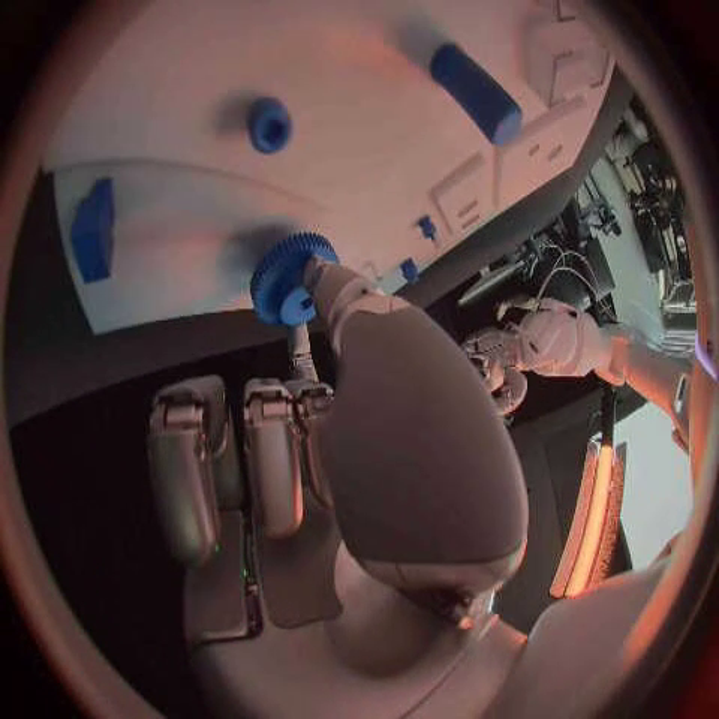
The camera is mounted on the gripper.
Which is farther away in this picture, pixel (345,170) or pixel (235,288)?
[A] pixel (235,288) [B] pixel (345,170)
A
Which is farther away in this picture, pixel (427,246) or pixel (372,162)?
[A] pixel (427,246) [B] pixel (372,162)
A
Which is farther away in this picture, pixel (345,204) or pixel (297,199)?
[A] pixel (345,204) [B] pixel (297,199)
A
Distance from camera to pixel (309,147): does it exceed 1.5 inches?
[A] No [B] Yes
B
